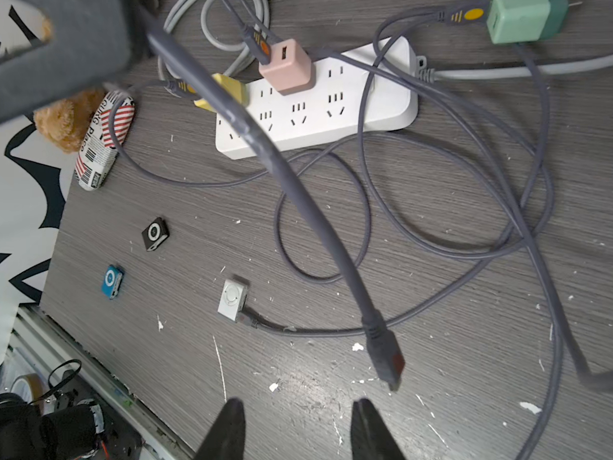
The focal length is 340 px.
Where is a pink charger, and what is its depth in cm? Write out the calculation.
Pixel: (289, 72)
Opposite edges: (270, 84), (306, 53)
Size in the image = sqrt((306 - 270)^2 + (84 - 53)^2) = 48 px
True size ≈ 4.3 cm
Depth = focal length * true size / size in the image = 340 * 4.3 / 48 = 30.5 cm
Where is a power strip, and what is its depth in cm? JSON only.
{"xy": [312, 117], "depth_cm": 34.4}
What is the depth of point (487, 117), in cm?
28.6
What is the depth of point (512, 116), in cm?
28.1
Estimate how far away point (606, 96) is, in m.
0.251
